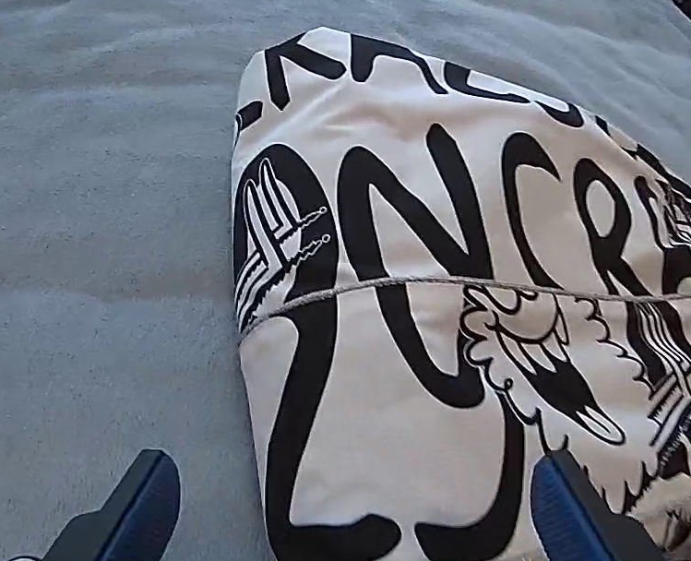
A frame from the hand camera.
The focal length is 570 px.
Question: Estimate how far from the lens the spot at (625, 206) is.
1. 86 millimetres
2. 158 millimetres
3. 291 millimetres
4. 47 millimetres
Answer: 3

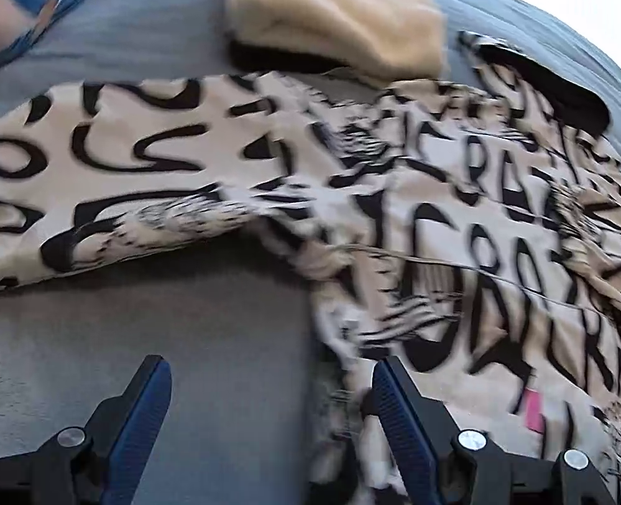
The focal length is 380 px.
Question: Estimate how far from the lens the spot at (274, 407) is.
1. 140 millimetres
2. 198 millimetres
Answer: 2

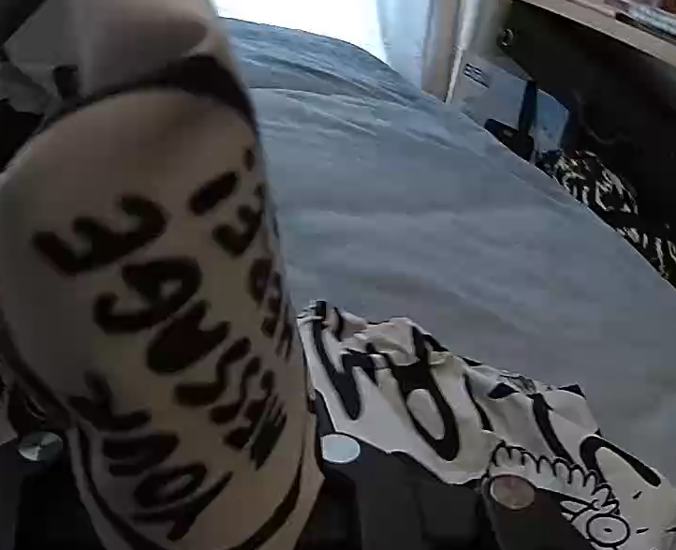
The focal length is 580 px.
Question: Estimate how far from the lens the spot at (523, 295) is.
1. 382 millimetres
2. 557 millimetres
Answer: 2

